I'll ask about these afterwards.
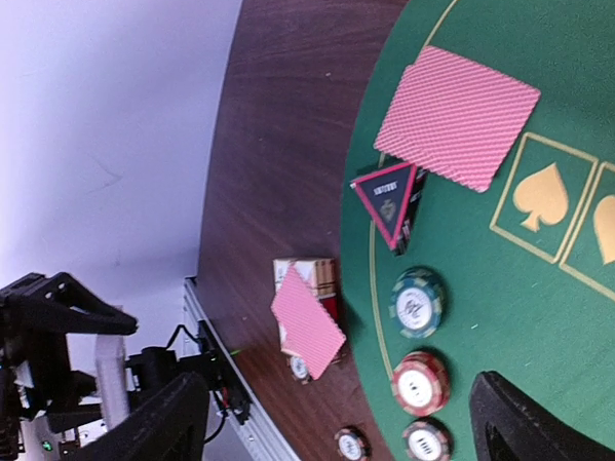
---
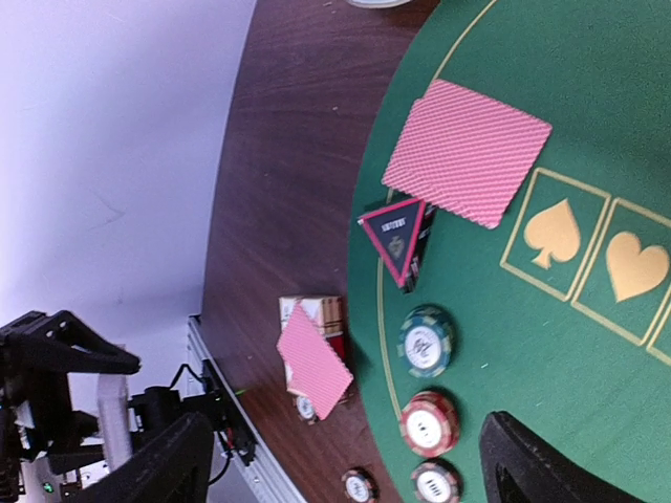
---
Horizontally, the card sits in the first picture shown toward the right.
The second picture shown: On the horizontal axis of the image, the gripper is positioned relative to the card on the left.
